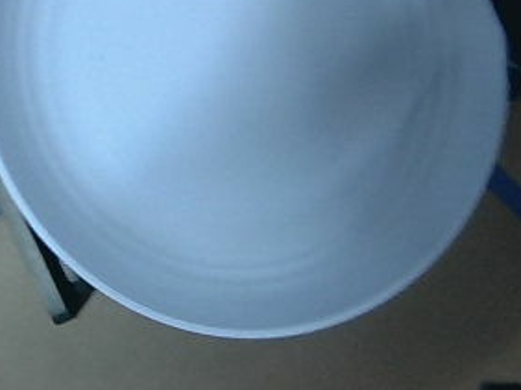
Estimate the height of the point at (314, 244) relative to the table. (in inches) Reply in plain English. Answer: Relative to the table, the height of the point at (314, 244) is 1.6 inches.
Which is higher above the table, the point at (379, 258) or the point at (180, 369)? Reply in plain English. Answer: Of the point at (379, 258) and the point at (180, 369), the point at (379, 258) is higher.
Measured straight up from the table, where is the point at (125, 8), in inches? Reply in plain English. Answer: Measured up from the table, the point at (125, 8) is at 0.9 inches.
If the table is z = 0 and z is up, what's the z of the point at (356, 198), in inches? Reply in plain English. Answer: Relative to the table, the height of the point at (356, 198) is 1.4 inches.
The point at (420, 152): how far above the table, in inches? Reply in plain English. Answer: Relative to the table, the height of the point at (420, 152) is 1.6 inches.
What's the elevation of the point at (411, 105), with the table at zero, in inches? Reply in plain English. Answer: Measured up from the table, the point at (411, 105) is at 1.2 inches.
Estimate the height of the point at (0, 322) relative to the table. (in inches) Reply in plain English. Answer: Relative to the table, the height of the point at (0, 322) is 0.0 inches.
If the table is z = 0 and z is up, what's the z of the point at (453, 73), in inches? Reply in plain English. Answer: Relative to the table, the height of the point at (453, 73) is 1.6 inches.
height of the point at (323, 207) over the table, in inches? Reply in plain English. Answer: The point at (323, 207) is 1.3 inches above the table.
